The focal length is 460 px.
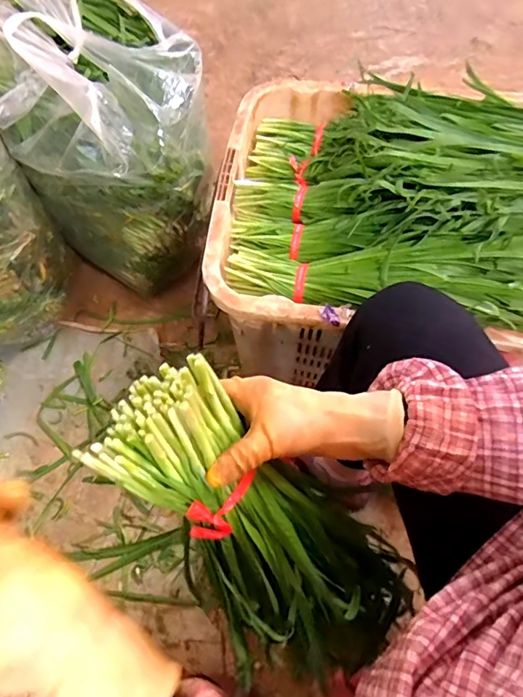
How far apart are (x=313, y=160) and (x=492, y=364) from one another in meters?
0.436

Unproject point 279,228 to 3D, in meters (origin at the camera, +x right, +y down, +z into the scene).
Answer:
(0.025, -0.182, 0.690)

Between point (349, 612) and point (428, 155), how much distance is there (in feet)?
1.790

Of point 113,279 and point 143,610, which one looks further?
point 113,279

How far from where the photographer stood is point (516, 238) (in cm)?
57.8

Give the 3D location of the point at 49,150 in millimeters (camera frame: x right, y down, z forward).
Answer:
(-363, -337, 755)

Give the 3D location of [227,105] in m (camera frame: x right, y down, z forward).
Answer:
(-0.101, -0.696, 1.290)

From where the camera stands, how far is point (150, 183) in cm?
74.4

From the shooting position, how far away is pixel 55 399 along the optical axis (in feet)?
2.922

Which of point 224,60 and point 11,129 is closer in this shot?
point 11,129

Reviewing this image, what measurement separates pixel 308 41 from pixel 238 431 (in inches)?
56.06

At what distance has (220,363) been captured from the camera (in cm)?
92.2

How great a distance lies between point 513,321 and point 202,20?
1399 mm

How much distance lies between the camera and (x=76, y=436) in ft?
2.818

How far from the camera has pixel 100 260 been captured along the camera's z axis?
945 mm

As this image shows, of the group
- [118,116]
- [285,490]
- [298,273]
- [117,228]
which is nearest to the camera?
[285,490]

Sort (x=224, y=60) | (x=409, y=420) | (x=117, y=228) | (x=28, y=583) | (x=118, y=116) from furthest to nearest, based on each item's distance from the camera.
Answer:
1. (x=224, y=60)
2. (x=117, y=228)
3. (x=118, y=116)
4. (x=409, y=420)
5. (x=28, y=583)

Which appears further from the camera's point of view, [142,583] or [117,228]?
[117,228]

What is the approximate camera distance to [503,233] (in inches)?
23.50

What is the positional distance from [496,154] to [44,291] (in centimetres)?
79.1

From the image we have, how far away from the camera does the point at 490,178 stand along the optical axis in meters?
0.609

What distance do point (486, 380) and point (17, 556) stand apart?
353 mm

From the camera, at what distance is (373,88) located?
2.412ft
